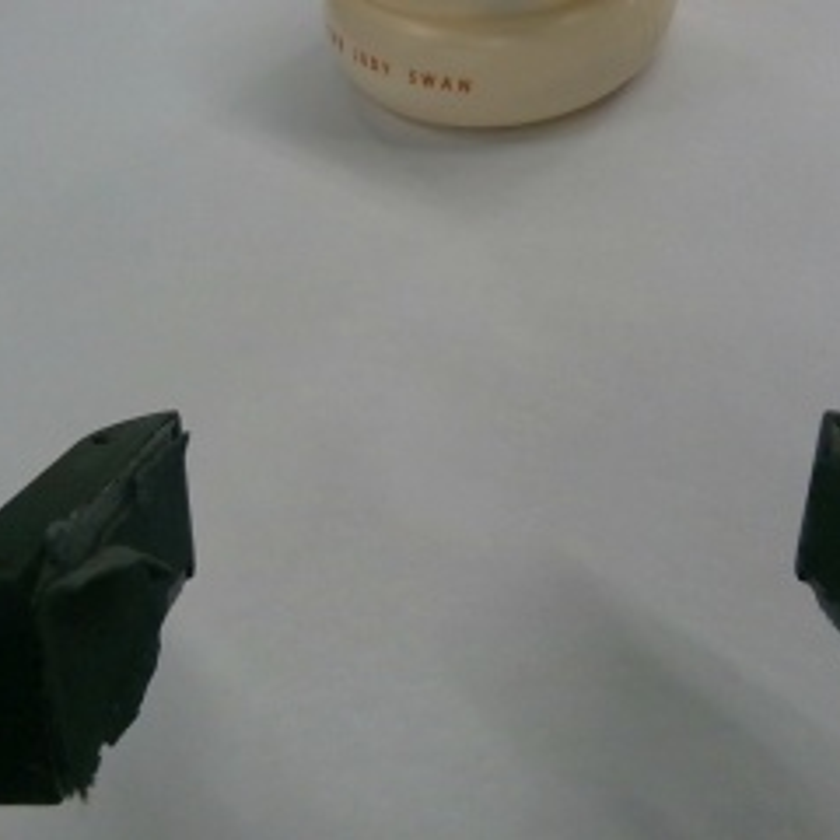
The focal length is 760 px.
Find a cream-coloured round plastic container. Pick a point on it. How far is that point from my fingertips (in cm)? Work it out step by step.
Where the fingertips would meet: pixel (482, 463), depth ≈ 11.2 cm
Cream-coloured round plastic container: pixel (467, 61), depth ≈ 19.3 cm
Forward = object depth − fingertip depth = 19.3 − 11.2 = 8.1 cm
Right of the fingertips ≈ 0.3 cm
Down from the fingertips ≈ -9.7 cm
Distance = √(forward² + right² + down²) = √(8.1² + 0.3² + (-9.7)²) = 12.6 cm
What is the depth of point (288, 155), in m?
0.223
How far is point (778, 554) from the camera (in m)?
0.138
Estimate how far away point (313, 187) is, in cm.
21.3
